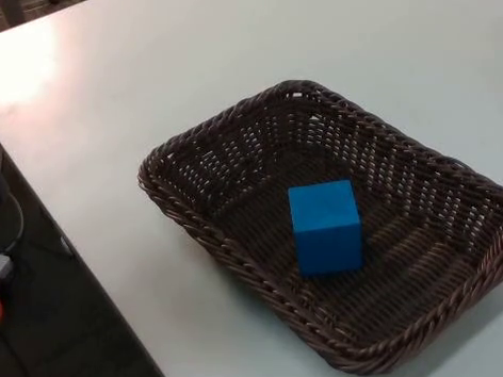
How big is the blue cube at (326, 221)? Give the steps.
Actual size ≈ 7.0 cm
Edge pixels: (321, 184), (334, 273)
Apparent size = sqrt((334 - 321)^2 + (273 - 184)^2) = 90 px
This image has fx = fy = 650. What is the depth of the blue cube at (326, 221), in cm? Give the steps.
Distance = focal length * actual size / apparent size = 650 * 7.0 / 90 = 50.6 cm
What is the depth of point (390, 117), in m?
0.661
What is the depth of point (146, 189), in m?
0.521
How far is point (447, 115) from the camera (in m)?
0.655
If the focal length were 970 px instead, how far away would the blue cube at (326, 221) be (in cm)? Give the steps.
Distance = focal length * actual size / apparent size = 970 * 7.0 / 90 = 75.4 cm
